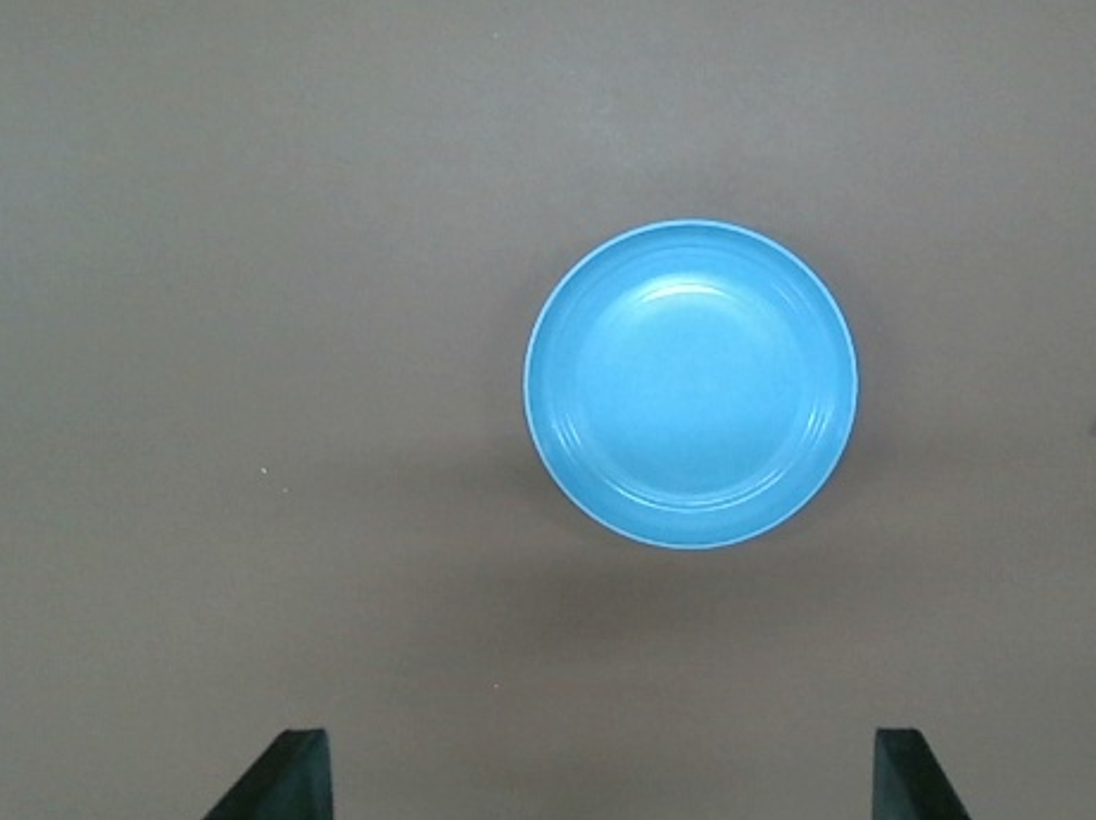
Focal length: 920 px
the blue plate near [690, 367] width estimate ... 19.6cm
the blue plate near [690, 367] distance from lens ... 56.0cm
